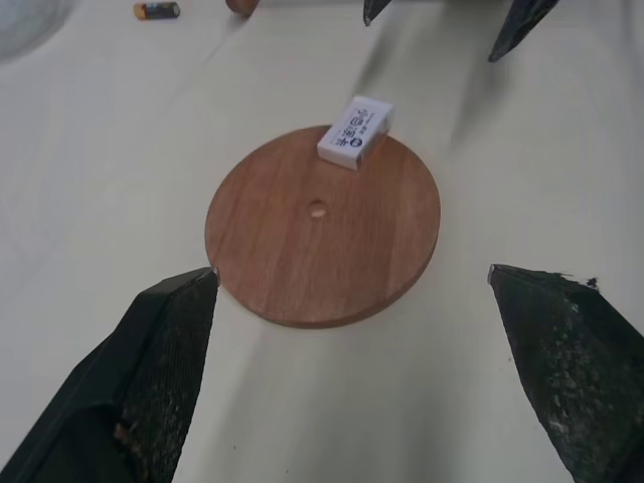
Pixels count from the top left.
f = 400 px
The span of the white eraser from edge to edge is 1.1 in.
